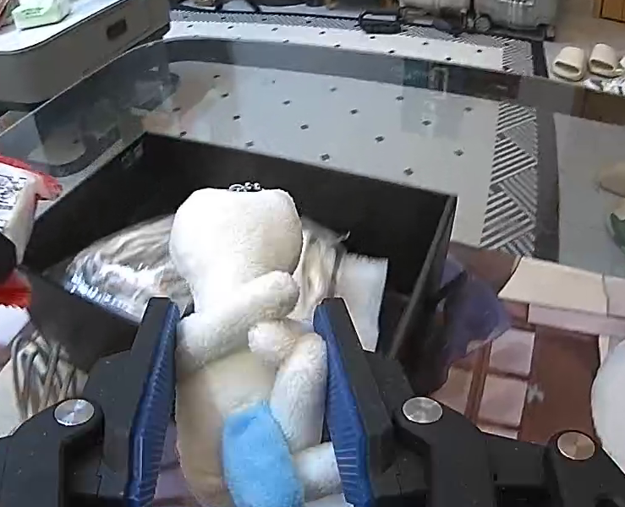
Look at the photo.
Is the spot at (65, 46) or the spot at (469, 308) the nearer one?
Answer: The spot at (469, 308).
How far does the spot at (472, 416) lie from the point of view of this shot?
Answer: 22.6 cm.
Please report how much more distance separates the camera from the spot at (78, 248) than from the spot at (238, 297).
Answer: 13.3 cm.
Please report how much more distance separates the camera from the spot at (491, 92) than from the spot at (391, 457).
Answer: 41.6 cm.
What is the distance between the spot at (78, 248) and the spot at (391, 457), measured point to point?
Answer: 21.9 cm.
